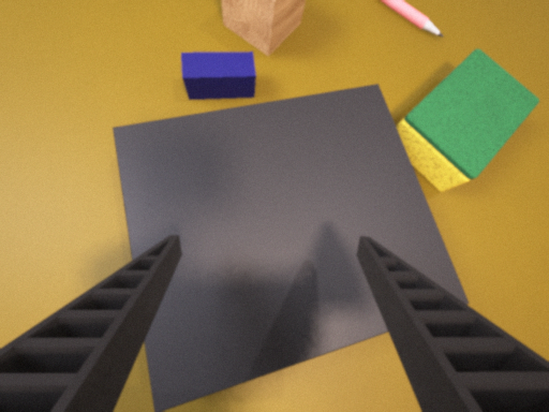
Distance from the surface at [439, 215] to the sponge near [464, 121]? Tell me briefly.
Just about 7.5 centimeters.
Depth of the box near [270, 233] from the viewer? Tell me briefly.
Looks like 16.3 centimeters.
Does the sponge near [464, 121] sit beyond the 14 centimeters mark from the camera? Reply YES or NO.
YES.
